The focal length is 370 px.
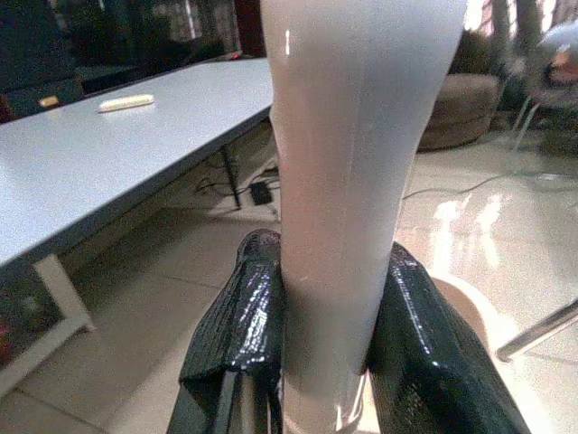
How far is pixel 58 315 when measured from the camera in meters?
1.03

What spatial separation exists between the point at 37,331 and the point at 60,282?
0.14m

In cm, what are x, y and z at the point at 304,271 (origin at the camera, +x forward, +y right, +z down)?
(6.6, 0.2, 1.0)

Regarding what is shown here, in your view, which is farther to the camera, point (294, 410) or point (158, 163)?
point (158, 163)

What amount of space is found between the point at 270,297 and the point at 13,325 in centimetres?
114.8

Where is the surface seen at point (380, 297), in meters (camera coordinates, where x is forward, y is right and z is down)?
(0.074, 0.018, 0.016)

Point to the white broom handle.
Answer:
(348, 182)

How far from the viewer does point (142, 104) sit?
86.2 cm

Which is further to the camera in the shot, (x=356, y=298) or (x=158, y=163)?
(x=158, y=163)

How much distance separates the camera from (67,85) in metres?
1.05

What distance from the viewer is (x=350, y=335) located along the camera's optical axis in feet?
0.24

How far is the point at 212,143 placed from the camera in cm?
55.7

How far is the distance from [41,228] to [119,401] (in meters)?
0.71

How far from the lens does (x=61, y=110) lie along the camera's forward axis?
939mm

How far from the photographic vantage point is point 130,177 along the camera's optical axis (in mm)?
462

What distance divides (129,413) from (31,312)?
0.38 m

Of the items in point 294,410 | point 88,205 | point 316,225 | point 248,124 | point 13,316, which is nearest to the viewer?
point 316,225

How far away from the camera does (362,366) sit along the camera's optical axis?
85 millimetres
